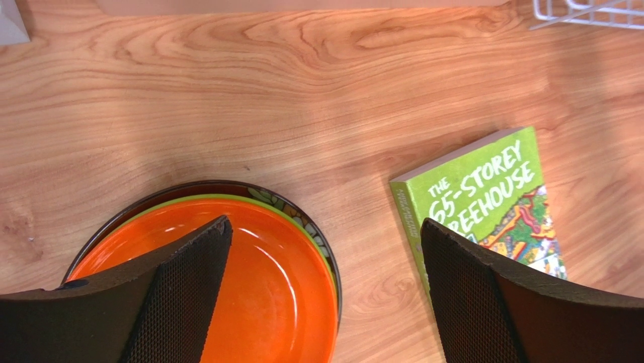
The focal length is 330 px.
Looking at the gripper, is the orange plate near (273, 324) off to its left or its right?
[1] right
[2] left
[2] left
